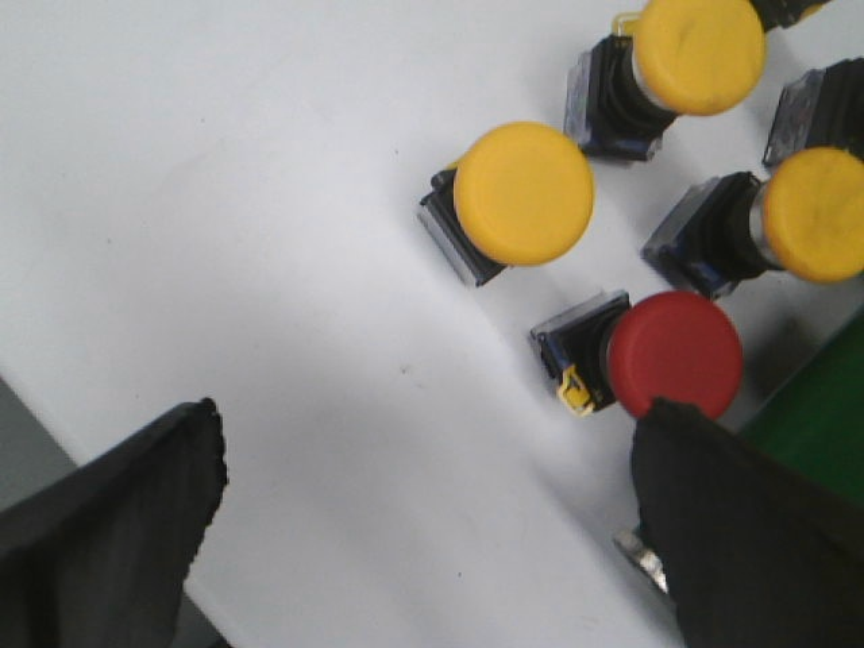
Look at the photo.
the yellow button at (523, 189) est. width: 1.5 inches
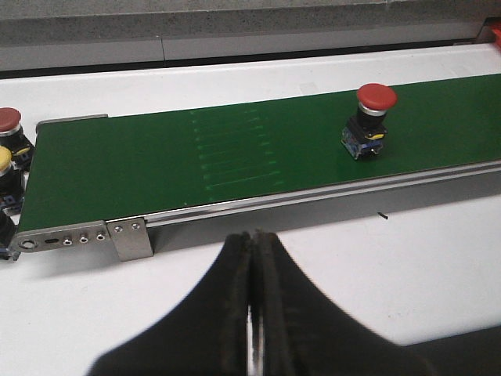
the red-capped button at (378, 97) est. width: 1.5 inches
